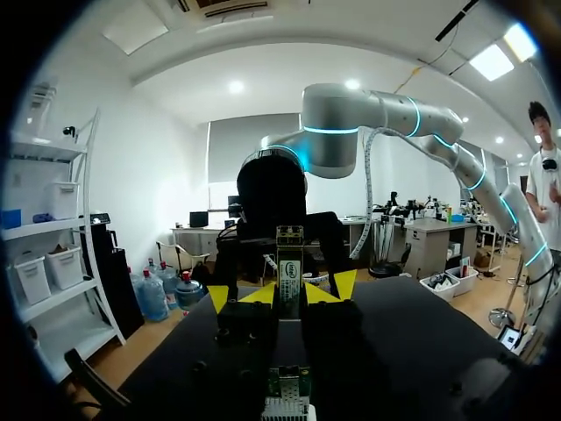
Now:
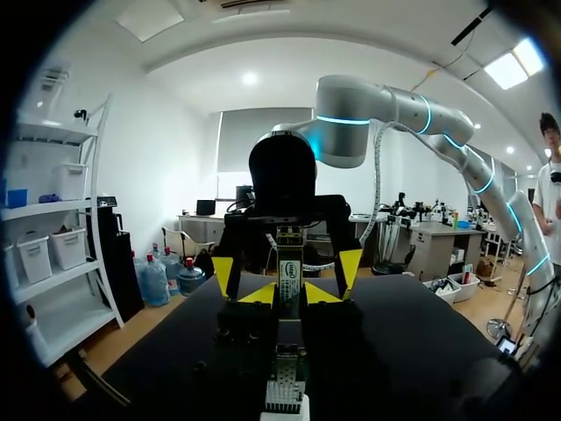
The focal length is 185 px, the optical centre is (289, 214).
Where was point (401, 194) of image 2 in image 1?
[393, 193]
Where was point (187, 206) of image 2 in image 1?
[180, 219]
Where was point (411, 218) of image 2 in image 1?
[405, 217]
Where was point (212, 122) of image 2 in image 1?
[201, 132]
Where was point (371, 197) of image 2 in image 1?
[363, 200]
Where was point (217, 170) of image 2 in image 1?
[208, 181]
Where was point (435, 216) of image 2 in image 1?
[428, 212]
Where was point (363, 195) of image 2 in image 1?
[355, 197]
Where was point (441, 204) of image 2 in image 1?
[434, 200]
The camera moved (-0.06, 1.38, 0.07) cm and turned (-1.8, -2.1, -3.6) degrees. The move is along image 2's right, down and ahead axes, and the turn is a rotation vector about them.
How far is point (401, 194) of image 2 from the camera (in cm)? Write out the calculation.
In image 1: (393, 193)
Lens distortion: too large to triangulate
Estimated depth ≈ 192.8 cm
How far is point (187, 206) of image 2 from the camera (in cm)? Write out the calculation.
In image 1: (180, 219)
Lens distortion: too large to triangulate
Estimated depth ≈ 263.8 cm
